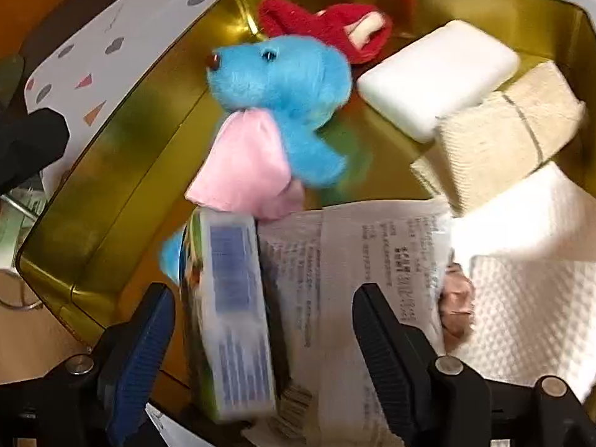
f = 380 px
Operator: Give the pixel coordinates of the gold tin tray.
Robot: (123,152)
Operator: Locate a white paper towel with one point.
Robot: (545,288)
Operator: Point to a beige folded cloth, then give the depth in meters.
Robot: (501,133), 0.156 m
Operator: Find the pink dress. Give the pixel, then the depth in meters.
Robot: (249,166), 0.191 m
